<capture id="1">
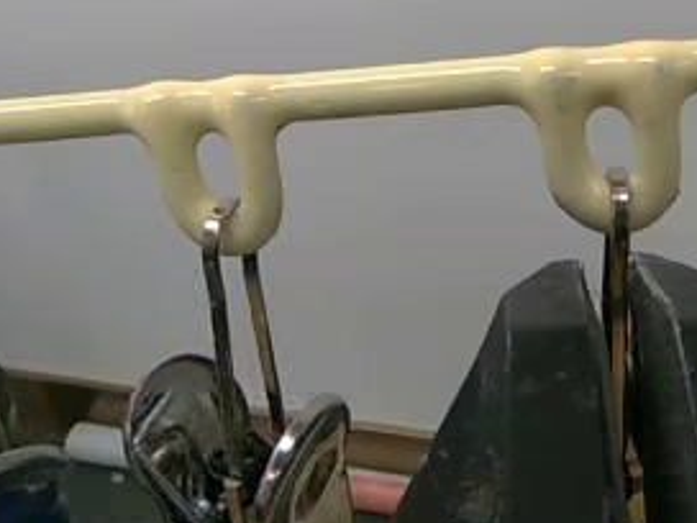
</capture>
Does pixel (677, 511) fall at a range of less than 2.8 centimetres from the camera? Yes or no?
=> no
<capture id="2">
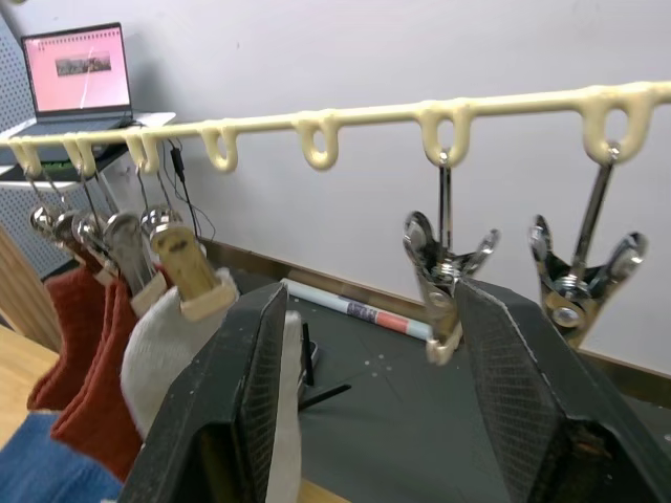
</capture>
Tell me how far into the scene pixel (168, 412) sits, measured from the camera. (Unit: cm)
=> 6.3 centimetres
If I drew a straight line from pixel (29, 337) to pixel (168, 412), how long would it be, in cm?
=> 49.9 centimetres
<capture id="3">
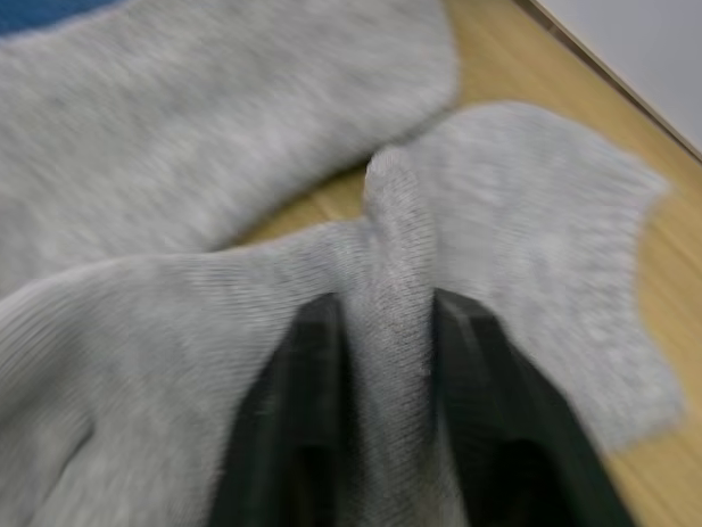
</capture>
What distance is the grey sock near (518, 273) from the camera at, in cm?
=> 11.4 centimetres
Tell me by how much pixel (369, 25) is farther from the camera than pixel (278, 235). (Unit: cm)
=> 2.1 centimetres
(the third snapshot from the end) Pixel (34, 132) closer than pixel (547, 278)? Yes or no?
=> no
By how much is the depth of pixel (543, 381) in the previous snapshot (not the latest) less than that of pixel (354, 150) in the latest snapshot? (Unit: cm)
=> 6.0 centimetres
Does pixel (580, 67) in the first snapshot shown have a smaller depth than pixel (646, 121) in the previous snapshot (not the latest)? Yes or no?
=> yes
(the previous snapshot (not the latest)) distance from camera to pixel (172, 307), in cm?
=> 17.1 centimetres
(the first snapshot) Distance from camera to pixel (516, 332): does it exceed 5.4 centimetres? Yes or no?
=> yes
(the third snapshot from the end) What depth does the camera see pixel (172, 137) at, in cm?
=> 12.8 centimetres
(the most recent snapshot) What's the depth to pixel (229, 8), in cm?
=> 12.1 centimetres
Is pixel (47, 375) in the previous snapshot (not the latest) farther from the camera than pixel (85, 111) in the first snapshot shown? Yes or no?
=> yes
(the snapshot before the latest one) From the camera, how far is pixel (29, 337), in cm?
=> 44.6 centimetres
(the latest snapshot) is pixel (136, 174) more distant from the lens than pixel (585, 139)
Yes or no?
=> no
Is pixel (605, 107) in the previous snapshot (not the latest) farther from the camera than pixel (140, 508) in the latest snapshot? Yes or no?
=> yes
